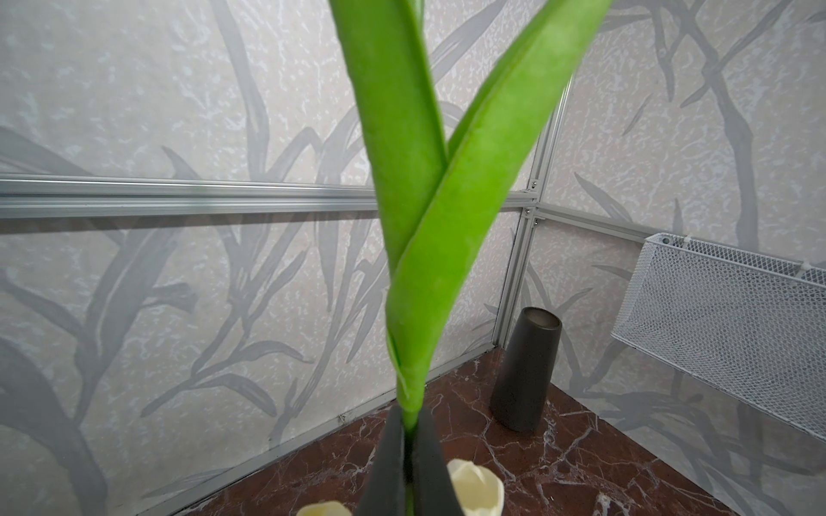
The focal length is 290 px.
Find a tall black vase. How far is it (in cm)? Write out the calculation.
Location: (520, 389)
Edges: (510, 428), (543, 309)
Apparent span = √((543 − 510)² + (428 − 309)²) = 123 px
Real span ≈ 22.0 cm
Depth = focal length × real span / apparent span = 290 × 22.0 / 123 = 51.9 cm
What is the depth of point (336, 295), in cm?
48.1
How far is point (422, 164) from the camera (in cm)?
6.3
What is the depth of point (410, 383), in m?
0.08
